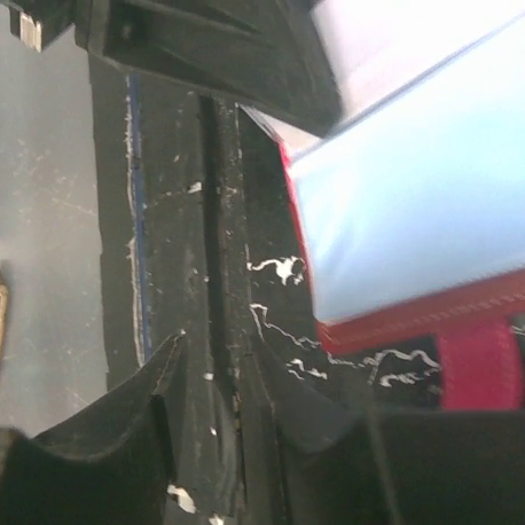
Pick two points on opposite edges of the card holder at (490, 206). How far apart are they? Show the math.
True span ≈ 7.2 cm
Opposite edges: (456, 55), (515, 313)
Span in the image = √((515 - 456)² + (313 - 55)²) = 265 px
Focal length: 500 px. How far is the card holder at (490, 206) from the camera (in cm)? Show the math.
Depth = focal length × true span / span in the image = 500 × 7.2 / 265 = 13.6 cm
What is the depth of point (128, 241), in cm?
31.0
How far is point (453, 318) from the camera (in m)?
0.139
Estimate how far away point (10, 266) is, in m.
0.546
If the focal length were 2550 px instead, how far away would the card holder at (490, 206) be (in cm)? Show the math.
Depth = focal length × true span / span in the image = 2550 × 7.2 / 265 = 69.3 cm
